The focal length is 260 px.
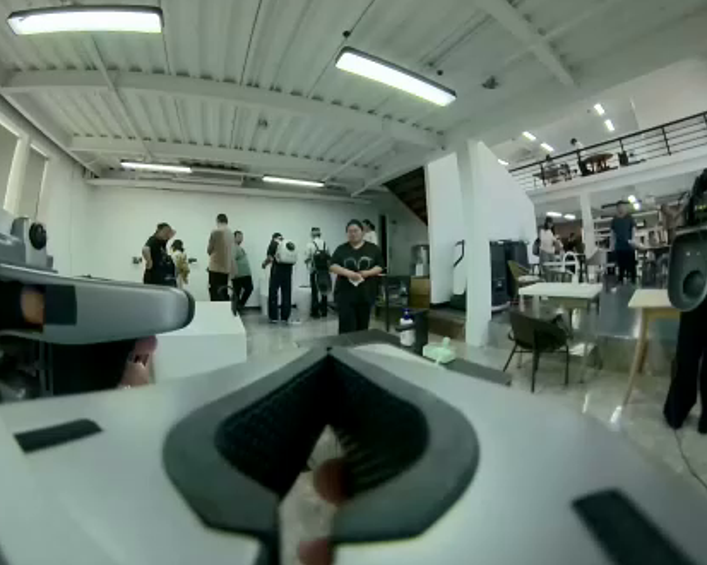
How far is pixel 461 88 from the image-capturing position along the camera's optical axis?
2.117 metres

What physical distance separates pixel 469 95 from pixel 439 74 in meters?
0.567

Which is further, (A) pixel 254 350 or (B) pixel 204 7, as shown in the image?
(A) pixel 254 350

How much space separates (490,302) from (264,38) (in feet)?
12.130

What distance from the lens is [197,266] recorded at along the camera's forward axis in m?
4.560

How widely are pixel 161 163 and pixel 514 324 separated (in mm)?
5046

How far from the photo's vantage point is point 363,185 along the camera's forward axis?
4856 mm

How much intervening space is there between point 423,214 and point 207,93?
4.537 metres

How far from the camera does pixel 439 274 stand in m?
3.960

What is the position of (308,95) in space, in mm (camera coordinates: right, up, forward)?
(-443, 1948, 2217)

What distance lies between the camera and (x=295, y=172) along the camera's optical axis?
4352 mm

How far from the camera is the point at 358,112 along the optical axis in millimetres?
2576

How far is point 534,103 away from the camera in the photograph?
2.051 metres

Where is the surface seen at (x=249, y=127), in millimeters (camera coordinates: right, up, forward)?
(-1377, 2014, 2826)

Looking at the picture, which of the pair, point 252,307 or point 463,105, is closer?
point 463,105

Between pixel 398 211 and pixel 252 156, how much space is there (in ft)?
11.512

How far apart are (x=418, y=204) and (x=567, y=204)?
299.7 cm

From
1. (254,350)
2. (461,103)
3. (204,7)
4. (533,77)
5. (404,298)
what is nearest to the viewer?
(204,7)

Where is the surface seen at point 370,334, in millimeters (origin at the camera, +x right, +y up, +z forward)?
(91, -277, 1392)

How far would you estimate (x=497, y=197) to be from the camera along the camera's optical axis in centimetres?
421.2

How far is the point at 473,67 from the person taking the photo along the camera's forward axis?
1.781 m

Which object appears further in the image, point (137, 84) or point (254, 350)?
point (254, 350)

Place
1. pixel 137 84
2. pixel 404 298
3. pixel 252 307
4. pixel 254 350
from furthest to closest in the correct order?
1. pixel 252 307
2. pixel 404 298
3. pixel 254 350
4. pixel 137 84
